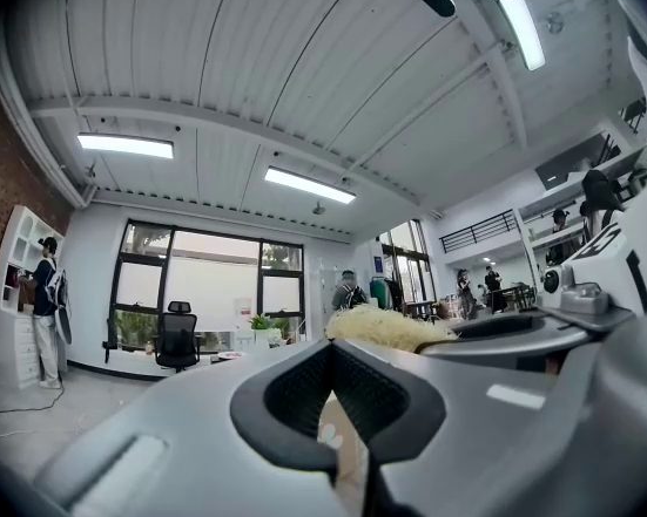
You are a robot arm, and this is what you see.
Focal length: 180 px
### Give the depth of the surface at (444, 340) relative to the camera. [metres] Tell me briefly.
The surface at (444, 340) appears at a camera distance of 0.089 m.

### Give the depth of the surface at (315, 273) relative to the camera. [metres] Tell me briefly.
The surface at (315, 273) appears at a camera distance of 3.432 m.

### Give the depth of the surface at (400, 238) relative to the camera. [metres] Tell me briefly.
The surface at (400, 238) appears at a camera distance of 5.615 m.

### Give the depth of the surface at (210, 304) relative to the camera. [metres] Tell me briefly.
The surface at (210, 304) appears at a camera distance of 2.834 m.

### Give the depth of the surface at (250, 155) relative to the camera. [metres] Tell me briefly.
The surface at (250, 155) appears at a camera distance of 1.953 m.

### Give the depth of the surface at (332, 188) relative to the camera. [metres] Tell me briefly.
The surface at (332, 188) appears at a camera distance of 2.101 m.

